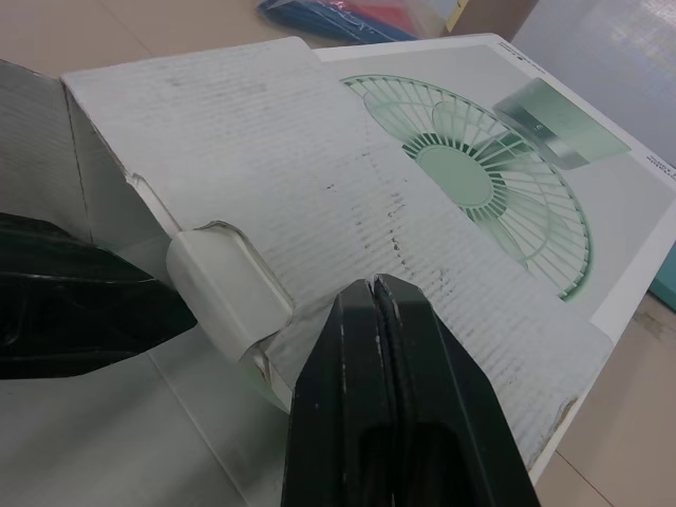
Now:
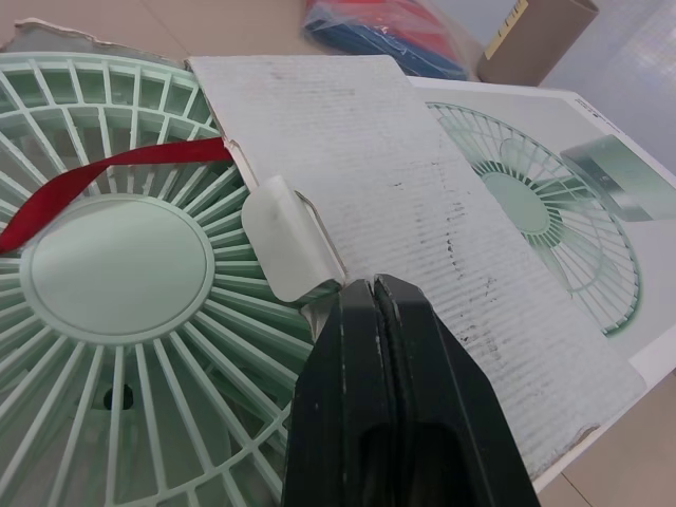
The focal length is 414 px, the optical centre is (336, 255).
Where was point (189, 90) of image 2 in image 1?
moved
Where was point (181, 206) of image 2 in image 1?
moved
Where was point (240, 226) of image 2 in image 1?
moved
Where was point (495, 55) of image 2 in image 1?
[459, 28]
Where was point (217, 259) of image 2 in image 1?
moved
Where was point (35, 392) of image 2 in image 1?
out of view
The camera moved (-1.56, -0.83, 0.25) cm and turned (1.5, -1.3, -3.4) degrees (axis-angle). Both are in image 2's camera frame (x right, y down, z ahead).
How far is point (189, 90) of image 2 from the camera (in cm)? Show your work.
Match in image 1: it moved, so can't triangulate
Depth ≈ 12.3 cm
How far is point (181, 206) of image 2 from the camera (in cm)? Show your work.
Match in image 1: it moved, so can't triangulate
Depth ≈ 10.4 cm
